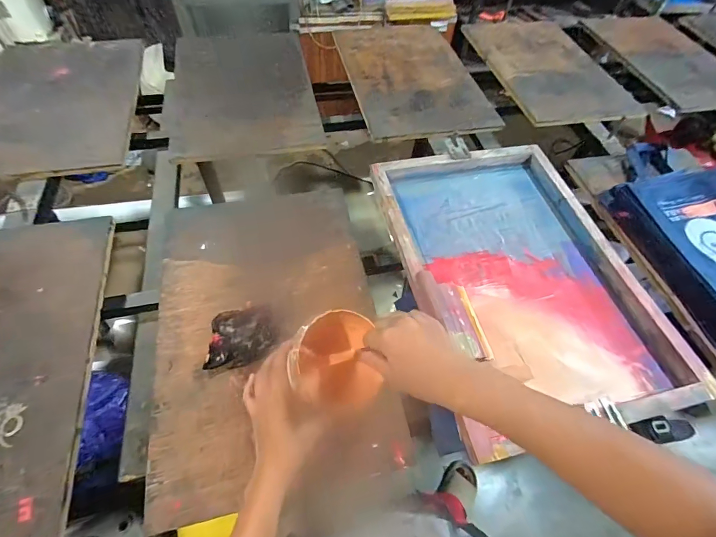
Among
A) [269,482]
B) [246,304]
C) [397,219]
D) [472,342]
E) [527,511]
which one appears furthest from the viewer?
[527,511]

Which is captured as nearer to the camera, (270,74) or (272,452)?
(272,452)

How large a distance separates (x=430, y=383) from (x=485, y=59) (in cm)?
130.0

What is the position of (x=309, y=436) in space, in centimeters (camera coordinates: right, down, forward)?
(-6.1, 21.4, 45.2)

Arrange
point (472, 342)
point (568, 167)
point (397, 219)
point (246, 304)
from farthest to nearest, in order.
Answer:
point (568, 167)
point (397, 219)
point (246, 304)
point (472, 342)

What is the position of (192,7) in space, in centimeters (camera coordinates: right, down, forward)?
(-86.3, -135.7, 185.3)

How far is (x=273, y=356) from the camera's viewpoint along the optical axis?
0.464 meters

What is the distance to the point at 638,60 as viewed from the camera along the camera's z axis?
4.773 ft

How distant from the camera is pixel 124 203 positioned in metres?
2.181

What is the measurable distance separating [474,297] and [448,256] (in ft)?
0.348

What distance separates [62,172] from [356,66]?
0.903m

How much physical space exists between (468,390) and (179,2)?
2.330m

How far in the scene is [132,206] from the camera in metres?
2.203

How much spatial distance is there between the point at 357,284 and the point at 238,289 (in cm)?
23.7

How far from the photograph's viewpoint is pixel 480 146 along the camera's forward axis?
3.720ft

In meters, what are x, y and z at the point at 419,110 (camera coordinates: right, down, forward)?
(0.186, -0.481, 1.085)

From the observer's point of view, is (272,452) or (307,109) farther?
(307,109)

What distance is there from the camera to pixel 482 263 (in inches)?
29.99

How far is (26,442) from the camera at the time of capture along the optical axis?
0.543 meters

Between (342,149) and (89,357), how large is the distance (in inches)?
79.19

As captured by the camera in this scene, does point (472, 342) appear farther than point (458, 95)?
No

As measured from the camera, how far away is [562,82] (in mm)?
1303

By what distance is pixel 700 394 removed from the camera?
1.989 feet
